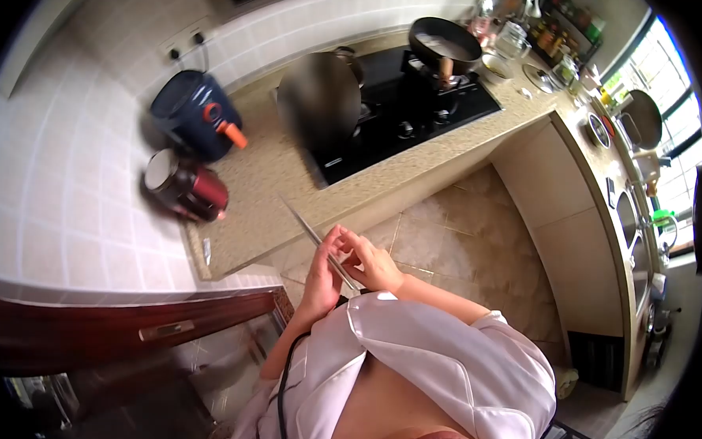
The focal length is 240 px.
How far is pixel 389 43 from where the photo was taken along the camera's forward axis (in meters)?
0.81

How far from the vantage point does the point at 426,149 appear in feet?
2.30

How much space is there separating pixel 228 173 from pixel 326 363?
25.51 inches

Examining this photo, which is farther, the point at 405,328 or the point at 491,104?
the point at 491,104

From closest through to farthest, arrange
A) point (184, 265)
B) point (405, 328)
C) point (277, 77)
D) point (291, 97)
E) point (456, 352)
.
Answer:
point (456, 352) < point (405, 328) < point (184, 265) < point (291, 97) < point (277, 77)

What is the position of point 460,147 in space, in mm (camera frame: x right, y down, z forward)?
(356, -233, 710)

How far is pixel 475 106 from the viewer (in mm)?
873

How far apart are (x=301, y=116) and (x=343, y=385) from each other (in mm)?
684

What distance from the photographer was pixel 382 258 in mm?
416

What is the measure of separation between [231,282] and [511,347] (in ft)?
2.73

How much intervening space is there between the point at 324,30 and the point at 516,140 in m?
1.28

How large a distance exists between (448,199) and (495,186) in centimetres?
45.9

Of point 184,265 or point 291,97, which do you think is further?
point 291,97

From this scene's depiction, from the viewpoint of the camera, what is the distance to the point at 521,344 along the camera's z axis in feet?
0.69

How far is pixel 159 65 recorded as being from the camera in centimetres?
45.7

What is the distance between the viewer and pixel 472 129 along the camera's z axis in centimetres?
72.8

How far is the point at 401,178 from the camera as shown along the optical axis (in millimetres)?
685

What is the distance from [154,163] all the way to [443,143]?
82.2 centimetres

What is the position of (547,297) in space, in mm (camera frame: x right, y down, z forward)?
(1457, 572, 1291)

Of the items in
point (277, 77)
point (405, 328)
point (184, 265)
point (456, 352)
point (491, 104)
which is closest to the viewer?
point (456, 352)

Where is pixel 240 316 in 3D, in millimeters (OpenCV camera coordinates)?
(-469, 417, 908)

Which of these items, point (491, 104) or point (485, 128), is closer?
point (485, 128)

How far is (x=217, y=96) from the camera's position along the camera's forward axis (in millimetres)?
540
